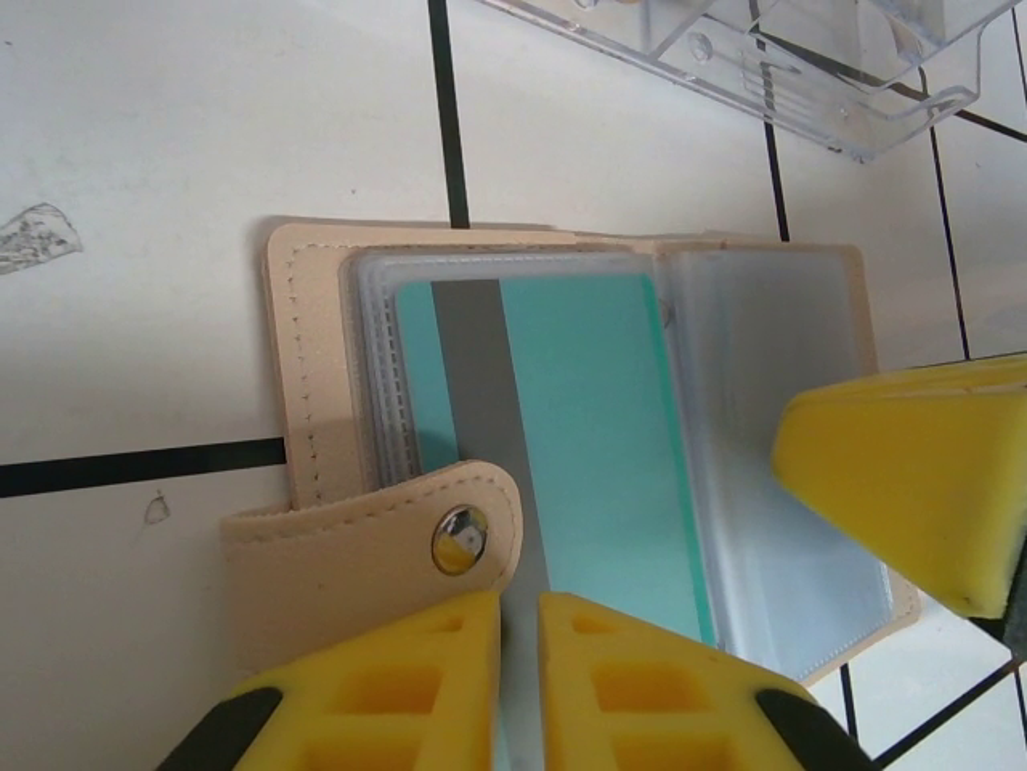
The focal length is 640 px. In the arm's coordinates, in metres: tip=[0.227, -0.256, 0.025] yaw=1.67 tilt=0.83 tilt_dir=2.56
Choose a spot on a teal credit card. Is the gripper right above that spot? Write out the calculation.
Teal credit card: at (539, 378)
Where the gripper would land: (500, 614)
Error right in the picture: about 0.010 m
Error up in the picture: about 0.038 m
Picture right, in the arm's axes = (cos(yaw), sin(yaw)) = (cos(1.67), sin(1.67)) = (-0.099, 0.995)
Picture up, in the arm's axes = (-sin(yaw), cos(yaw)) = (-0.995, -0.099)
Move = error right * picture right + error up * picture up = 0.010 * (-0.099, 0.995) + 0.038 * (-0.995, -0.099) = (-0.039, 0.006) m
New position = tip + move = (0.227, -0.256) + (-0.039, 0.006) = (0.188, -0.250) m
Length of the move = sqrt((-0.039)^2 + 0.006^2) = 0.039 m
Lined up (within 0.02 m)? 0.039 >= 0.02, so no
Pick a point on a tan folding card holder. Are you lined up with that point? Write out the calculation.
Tan folding card holder: at (312, 296)
Where the gripper would land: (500, 614)
Error right in the picture: about -0.028 m
Error up in the picture: about 0.049 m
Picture right, in the arm's axes = (cos(yaw), sin(yaw)) = (cos(1.67), sin(1.67)) = (-0.099, 0.995)
Picture up, in the arm's axes = (-sin(yaw), cos(yaw)) = (-0.995, -0.099)
Move = error right * picture right + error up * picture up = -0.028 * (-0.099, 0.995) + 0.049 * (-0.995, -0.099) = (-0.046, -0.033) m
New position = tip + move = (0.227, -0.256) + (-0.046, -0.033) = (0.181, -0.289) m
Length of the move = sqrt((-0.046)^2 + (-0.033)^2) = 0.057 m
Lined up (within 0.02 m)? 0.057 >= 0.02, so no
